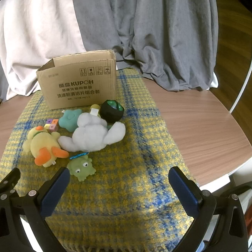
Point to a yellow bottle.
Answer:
(94, 108)

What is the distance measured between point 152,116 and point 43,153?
0.981 ft

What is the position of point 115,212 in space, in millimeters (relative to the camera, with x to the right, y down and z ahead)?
(-18, 156, 175)

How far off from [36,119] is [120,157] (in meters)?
0.314

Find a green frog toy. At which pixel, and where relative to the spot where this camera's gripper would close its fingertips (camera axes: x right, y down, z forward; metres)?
(81, 166), offset (-0.072, 0.027, 0.066)

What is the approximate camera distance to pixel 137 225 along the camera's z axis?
15.8 centimetres

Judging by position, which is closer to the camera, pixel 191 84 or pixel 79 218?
pixel 79 218

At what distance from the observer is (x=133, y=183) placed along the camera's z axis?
0.216 m

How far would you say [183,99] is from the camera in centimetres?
45.0

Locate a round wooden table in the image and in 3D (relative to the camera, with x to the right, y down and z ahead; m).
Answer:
(204, 124), at (0.278, -0.011, 0.359)

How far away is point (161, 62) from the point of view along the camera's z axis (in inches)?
20.78

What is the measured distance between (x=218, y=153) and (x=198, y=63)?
17.58 inches

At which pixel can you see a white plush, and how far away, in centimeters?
(91, 135), 22.9 centimeters

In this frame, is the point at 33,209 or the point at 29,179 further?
the point at 29,179

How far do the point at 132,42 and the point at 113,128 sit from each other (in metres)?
0.426

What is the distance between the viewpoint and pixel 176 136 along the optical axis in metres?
0.311

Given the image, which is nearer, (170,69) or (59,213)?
(59,213)

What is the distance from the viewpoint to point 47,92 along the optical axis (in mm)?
301

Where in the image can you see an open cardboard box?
(78, 85)

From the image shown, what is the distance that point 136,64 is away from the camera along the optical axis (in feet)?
2.011

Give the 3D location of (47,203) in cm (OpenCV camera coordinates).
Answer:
(-5.2, 5.1, 5.4)

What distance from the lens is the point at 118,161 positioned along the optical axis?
0.247m

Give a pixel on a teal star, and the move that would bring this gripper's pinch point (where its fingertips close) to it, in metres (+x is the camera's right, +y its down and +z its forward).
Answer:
(69, 119), offset (-0.143, -0.063, 0.169)
